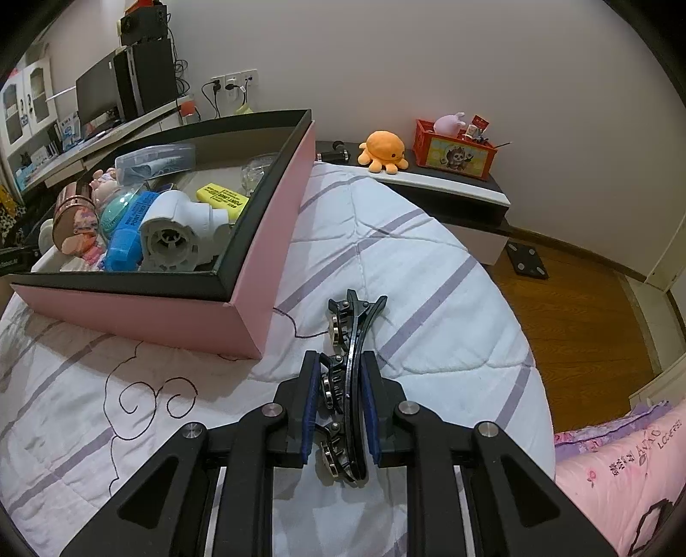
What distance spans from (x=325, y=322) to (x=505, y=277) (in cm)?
130.3

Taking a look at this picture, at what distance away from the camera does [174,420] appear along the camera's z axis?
0.10m

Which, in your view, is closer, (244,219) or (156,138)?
(244,219)

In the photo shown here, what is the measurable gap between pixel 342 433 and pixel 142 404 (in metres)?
0.10

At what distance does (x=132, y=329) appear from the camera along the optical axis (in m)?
0.11

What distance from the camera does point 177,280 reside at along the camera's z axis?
8.1 cm

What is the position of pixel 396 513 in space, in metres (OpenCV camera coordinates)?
(0.023, 0.087, 0.076)

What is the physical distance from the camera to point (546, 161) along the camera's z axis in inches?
37.08

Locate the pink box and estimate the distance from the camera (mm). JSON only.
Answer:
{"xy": [275, 240], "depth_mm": 138}

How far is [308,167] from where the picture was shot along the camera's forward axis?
0.739 ft

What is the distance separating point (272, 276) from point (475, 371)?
0.377 feet

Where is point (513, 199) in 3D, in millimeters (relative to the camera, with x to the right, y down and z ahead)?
(989, -528, 1177)

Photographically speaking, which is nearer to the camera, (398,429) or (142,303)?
(398,429)

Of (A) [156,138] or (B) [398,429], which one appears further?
(A) [156,138]

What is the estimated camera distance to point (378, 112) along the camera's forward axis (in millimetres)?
970

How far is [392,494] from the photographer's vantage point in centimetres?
8.2

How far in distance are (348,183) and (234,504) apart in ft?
0.77

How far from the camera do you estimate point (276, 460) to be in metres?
0.06
